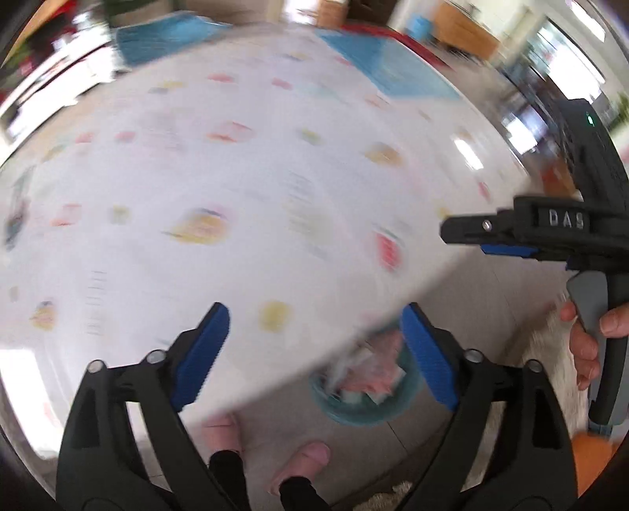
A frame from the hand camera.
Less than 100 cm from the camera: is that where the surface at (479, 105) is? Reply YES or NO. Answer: NO.
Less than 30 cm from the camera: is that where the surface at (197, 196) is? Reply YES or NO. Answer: YES.
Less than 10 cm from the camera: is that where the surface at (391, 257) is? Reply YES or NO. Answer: NO.
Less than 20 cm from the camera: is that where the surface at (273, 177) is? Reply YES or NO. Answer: NO.
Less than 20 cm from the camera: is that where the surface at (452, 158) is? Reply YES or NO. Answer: NO.
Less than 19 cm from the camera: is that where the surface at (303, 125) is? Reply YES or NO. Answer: NO.
